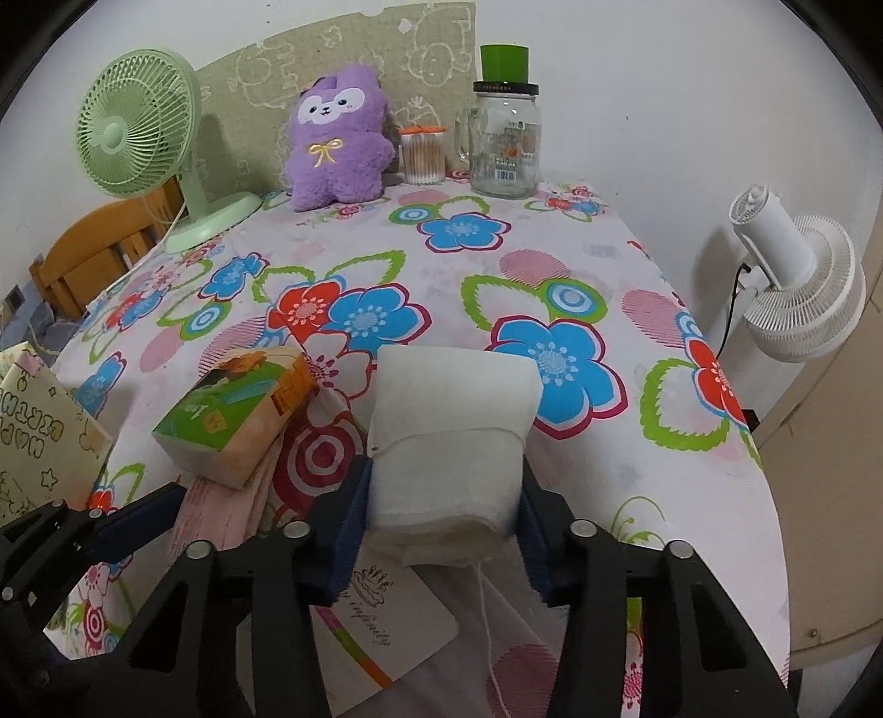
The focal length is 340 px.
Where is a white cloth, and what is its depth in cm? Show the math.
Location: (452, 420)
Opposite edges: (372, 449), (521, 466)
Span in pixels = √((521 − 372)² + (466 − 449)²) = 150 px
True span ≈ 4.9 cm
Depth = focal length × true span / span in pixels = 340 × 4.9 / 150 = 11.1 cm
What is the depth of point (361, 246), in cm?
27.7
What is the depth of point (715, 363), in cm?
16.9
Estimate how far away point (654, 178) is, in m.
0.40
